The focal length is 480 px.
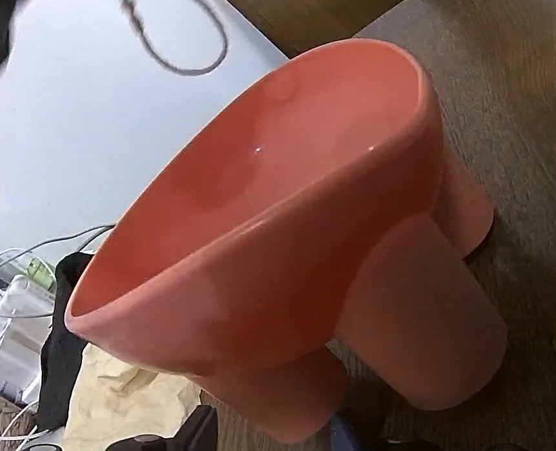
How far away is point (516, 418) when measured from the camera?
124 mm

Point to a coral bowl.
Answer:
[264, 185]

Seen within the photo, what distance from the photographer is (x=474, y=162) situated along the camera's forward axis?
221mm

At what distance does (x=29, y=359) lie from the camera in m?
0.535

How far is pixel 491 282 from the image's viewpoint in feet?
0.549

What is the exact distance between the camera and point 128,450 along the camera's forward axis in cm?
9.2
